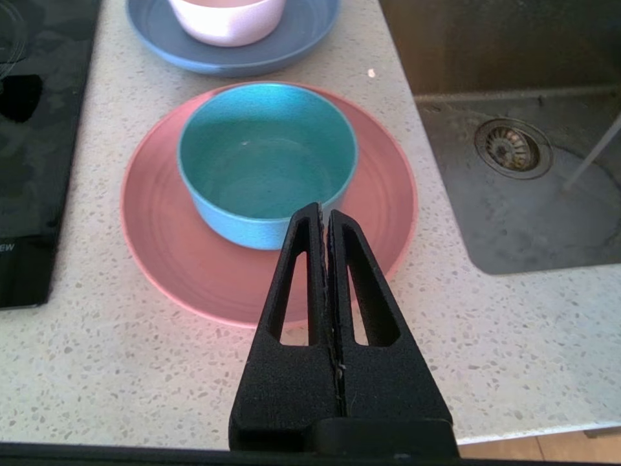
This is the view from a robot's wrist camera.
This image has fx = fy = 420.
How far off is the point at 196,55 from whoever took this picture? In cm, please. About 37.2 cm.
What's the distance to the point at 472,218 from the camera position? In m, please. About 0.599 m.
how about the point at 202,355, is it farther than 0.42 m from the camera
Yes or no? No.
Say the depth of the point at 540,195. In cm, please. About 63.0 cm.
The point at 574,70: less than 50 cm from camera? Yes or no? No.
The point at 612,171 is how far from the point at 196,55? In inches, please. About 24.8 in.
